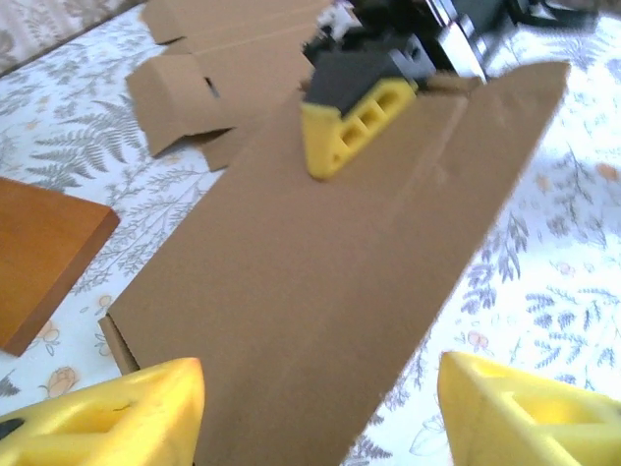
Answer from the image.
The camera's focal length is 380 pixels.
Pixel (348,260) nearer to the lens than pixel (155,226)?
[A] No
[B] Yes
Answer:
[B]
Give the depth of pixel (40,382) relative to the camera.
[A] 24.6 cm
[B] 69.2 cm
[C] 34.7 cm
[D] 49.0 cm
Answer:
[A]
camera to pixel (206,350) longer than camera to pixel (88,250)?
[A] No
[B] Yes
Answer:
[A]
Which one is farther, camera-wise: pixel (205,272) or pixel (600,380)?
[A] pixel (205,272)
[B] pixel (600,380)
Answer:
[B]
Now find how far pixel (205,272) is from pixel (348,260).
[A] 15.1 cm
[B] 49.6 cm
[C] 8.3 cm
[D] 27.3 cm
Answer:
[C]
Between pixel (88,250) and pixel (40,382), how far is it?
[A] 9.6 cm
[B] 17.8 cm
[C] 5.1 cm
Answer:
[A]
